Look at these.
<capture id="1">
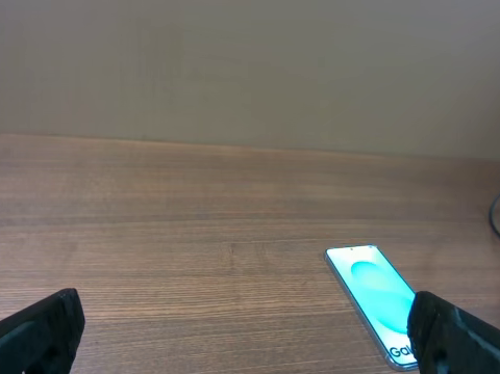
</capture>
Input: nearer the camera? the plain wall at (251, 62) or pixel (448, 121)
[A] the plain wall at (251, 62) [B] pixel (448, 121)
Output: A
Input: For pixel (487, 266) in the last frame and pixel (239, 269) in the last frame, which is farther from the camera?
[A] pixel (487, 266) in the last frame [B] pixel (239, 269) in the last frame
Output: A
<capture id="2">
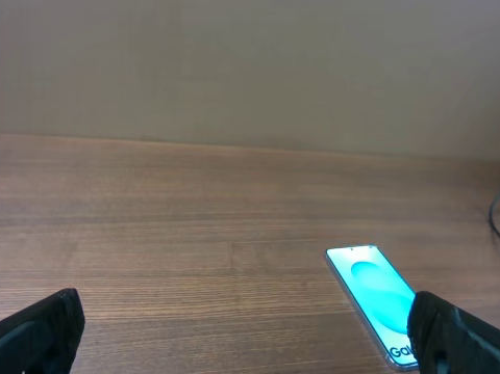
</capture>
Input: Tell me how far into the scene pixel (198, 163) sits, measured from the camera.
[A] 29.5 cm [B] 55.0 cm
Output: B
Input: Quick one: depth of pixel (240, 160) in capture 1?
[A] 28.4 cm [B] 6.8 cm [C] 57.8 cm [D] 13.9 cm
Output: C
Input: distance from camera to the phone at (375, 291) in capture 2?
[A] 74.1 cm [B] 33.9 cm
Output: B
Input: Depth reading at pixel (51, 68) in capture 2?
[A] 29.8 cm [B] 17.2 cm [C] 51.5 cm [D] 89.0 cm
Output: C
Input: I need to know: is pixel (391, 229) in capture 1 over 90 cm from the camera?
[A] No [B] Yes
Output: A
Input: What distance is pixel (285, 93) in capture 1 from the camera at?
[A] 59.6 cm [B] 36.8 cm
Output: A
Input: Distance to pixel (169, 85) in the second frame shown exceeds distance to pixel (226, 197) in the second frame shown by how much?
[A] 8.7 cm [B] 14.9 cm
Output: A
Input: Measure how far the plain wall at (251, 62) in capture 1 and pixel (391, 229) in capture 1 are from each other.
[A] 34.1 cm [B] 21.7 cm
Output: A
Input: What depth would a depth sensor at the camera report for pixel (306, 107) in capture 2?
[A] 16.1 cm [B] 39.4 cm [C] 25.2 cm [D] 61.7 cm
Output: D
